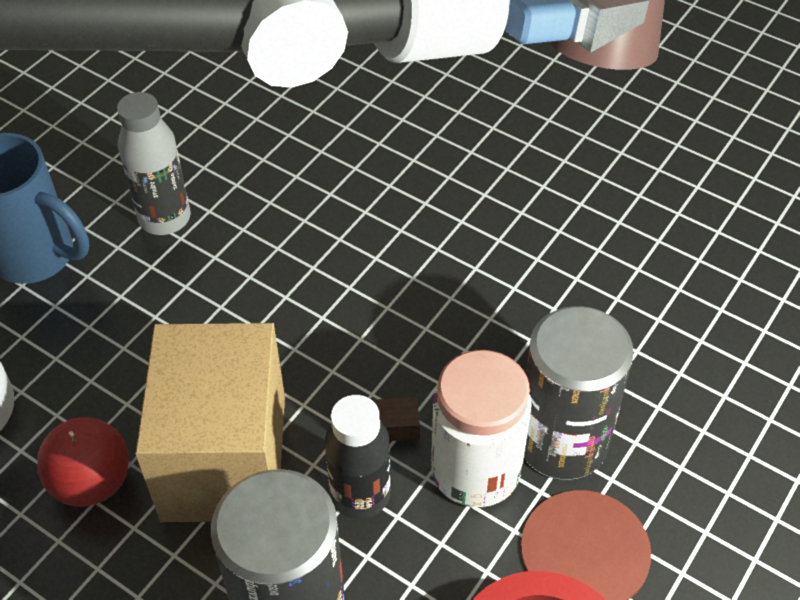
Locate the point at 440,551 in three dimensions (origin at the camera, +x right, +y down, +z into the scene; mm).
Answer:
(27, 170, 797)

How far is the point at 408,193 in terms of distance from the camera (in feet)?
3.270

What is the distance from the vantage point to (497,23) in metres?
0.724

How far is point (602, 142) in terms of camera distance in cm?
103.3

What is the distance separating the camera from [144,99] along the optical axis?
890 mm

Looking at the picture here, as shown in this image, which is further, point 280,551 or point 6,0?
point 280,551

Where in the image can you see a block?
(400, 417)

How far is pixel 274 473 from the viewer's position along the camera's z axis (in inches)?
27.92

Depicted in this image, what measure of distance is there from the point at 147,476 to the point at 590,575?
0.977 feet

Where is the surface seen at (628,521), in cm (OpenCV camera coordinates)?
(15.6, 15.1, 80.6)

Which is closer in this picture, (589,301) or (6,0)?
(6,0)

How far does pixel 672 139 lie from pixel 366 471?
1.488 feet

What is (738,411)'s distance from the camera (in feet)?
2.834

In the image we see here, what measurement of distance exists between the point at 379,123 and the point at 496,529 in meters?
0.405

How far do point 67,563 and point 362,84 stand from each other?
508 millimetres

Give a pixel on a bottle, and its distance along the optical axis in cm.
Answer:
(358,458), 75.2 cm

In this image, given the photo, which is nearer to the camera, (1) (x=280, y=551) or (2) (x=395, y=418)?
(1) (x=280, y=551)

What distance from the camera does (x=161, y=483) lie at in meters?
0.767

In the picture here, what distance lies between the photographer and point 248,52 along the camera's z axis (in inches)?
26.16
